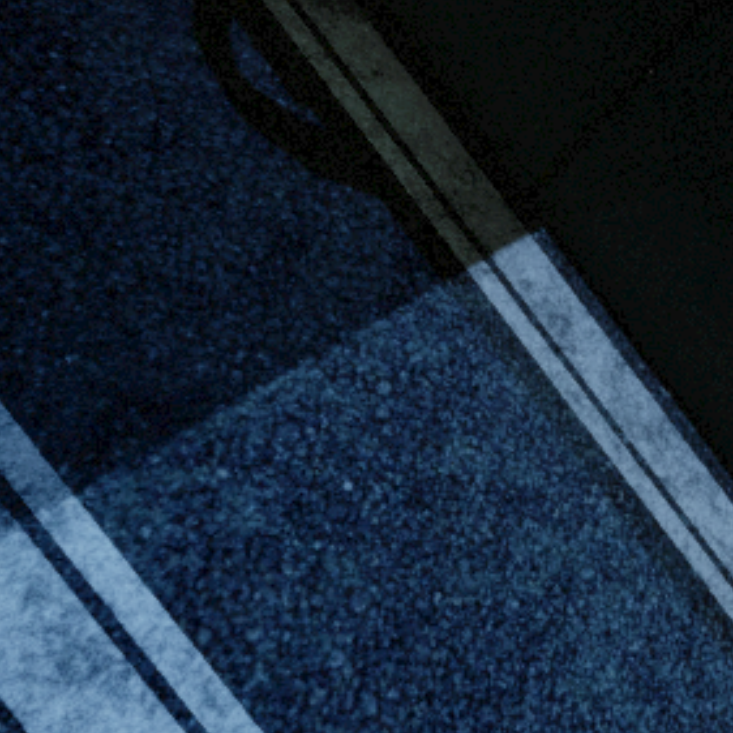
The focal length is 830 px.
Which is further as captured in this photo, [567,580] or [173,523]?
[567,580]

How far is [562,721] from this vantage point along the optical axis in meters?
4.53

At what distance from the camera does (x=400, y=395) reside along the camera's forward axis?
5081 millimetres

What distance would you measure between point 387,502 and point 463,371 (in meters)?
1.06

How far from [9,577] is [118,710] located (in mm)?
747

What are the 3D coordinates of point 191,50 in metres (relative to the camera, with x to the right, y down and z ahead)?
(-1.00, -1.91, 5.60)

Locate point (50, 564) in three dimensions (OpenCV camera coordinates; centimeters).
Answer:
(-136, 90, 404)

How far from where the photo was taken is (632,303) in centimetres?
583

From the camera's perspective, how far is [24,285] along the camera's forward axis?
4.57 meters

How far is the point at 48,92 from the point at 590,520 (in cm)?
397

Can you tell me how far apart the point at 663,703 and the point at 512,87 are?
4.22 meters

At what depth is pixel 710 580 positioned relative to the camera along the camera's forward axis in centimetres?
535

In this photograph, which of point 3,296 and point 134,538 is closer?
point 134,538

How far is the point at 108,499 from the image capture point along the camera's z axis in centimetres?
425

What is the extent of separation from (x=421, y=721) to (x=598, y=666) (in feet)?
3.97

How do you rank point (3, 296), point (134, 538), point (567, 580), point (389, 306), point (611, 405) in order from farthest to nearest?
point (611, 405) > point (389, 306) > point (567, 580) > point (3, 296) > point (134, 538)

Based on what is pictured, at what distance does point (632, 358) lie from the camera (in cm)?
595

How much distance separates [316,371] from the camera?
4.94 meters

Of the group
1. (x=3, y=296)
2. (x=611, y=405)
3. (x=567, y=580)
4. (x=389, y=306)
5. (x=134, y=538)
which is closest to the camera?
(x=134, y=538)

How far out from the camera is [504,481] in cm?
509

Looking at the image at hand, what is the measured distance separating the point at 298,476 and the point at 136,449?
802mm

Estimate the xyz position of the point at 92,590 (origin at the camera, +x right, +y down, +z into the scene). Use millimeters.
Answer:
(-1190, 1031, 4048)
